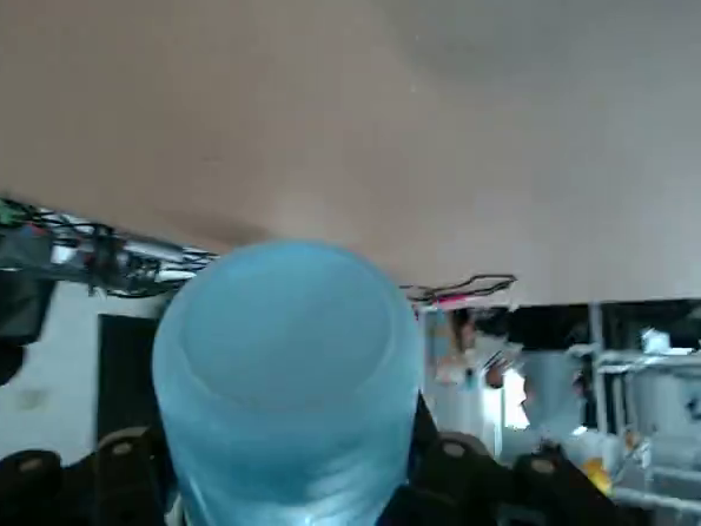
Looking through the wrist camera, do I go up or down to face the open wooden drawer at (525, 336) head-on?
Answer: Not in view
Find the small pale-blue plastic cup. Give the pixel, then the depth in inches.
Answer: (290, 362), 3.6 in
